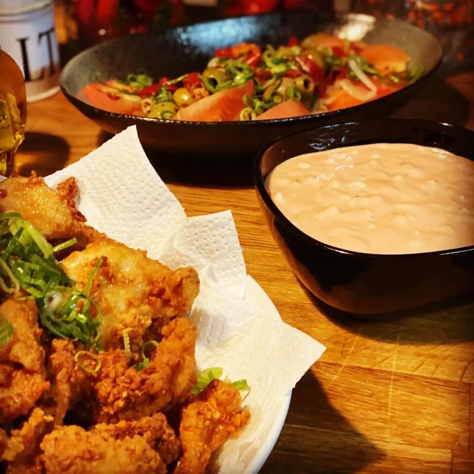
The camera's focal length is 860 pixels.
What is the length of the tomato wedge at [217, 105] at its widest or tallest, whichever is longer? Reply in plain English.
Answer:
Around 0.056 metres, longest side.
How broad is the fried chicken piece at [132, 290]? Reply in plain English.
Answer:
I'd say 0.051 metres.
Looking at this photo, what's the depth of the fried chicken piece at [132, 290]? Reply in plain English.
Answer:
It's about 0.418 metres away.
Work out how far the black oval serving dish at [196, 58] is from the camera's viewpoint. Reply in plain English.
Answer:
The black oval serving dish at [196, 58] sits about 0.711 metres away.
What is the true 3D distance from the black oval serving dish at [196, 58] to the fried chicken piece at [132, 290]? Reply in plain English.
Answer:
I get 0.341 metres.
